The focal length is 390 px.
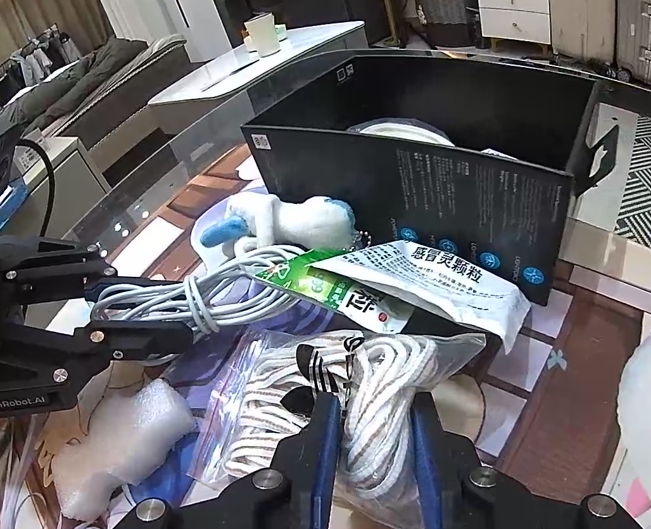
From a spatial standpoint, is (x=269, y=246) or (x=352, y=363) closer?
(x=352, y=363)

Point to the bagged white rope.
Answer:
(354,397)

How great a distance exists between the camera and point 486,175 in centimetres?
13.3

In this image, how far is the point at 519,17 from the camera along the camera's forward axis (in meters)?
1.323

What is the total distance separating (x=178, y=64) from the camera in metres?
1.642

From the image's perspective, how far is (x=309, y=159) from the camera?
193 mm

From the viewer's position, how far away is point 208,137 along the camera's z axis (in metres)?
0.489

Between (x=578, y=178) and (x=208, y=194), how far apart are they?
27.6 cm

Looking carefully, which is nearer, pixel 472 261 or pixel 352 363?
pixel 352 363

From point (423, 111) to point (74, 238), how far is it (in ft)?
1.288

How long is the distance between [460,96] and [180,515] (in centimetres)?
26.0

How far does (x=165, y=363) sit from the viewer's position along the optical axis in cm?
20.2

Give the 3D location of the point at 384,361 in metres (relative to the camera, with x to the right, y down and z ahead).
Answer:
(0.017, 0.028, 0.110)

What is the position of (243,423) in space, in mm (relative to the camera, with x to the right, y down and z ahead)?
(-35, 64, 148)

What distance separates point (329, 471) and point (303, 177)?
0.515 ft

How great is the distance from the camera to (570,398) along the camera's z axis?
0.412 feet

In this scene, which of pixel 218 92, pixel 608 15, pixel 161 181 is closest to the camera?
pixel 161 181

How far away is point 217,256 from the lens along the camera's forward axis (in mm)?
253
